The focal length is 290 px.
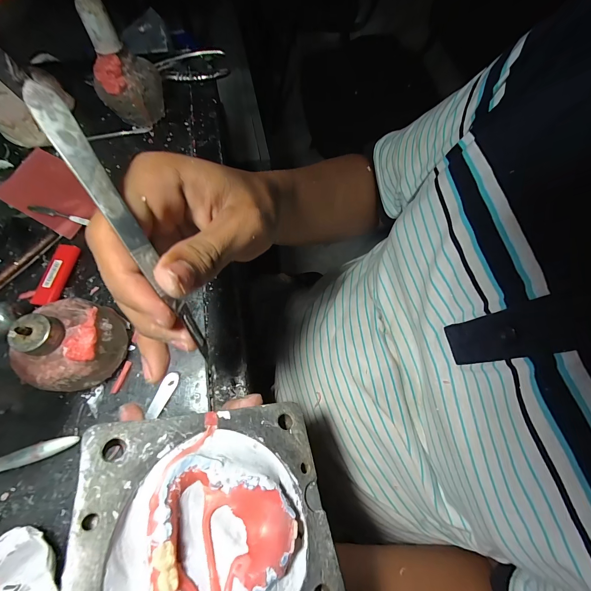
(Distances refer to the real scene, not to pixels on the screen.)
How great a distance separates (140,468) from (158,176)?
0.495ft

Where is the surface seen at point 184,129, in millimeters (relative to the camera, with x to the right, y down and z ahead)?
(-146, -218, 377)

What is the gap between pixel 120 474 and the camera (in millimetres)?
146

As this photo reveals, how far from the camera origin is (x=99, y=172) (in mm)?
123

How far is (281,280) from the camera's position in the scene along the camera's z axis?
1.711 feet

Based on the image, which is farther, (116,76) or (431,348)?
(116,76)

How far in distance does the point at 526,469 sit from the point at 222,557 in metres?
0.183

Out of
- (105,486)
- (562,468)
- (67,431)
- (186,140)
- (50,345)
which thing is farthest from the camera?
(186,140)

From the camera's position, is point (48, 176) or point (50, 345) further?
point (48, 176)

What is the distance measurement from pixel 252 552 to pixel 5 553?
192mm

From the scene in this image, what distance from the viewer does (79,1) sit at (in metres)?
0.268

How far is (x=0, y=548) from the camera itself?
0.201 meters

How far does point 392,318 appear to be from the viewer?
26.9 cm

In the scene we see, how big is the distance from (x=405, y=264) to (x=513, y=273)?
0.085 meters

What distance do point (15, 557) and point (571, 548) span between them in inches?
14.07

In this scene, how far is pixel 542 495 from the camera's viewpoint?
169 mm

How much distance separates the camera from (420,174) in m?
0.291

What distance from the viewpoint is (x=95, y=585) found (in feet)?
0.398

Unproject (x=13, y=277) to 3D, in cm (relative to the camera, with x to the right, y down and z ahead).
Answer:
(-28.4, -1.8, 28.8)

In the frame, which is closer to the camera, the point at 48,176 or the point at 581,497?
the point at 581,497

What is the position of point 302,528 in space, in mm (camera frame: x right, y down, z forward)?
(4, 135, 166)

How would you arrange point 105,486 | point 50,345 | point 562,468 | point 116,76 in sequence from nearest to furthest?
point 105,486 → point 562,468 → point 50,345 → point 116,76

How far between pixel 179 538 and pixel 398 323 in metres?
0.219
